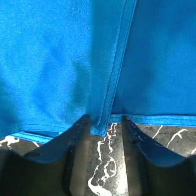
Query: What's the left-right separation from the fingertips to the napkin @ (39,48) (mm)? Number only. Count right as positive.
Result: -42
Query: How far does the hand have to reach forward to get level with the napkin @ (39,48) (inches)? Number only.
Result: 0.7
